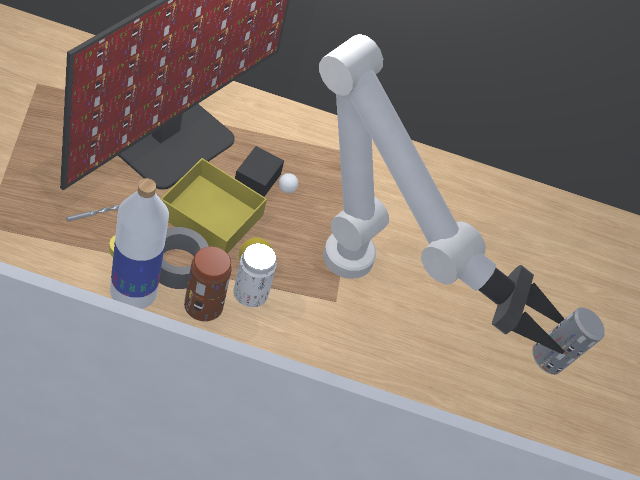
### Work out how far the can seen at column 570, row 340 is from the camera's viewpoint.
2.38 m

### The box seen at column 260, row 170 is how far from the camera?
2.77 m

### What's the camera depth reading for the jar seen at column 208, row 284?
2.49 m

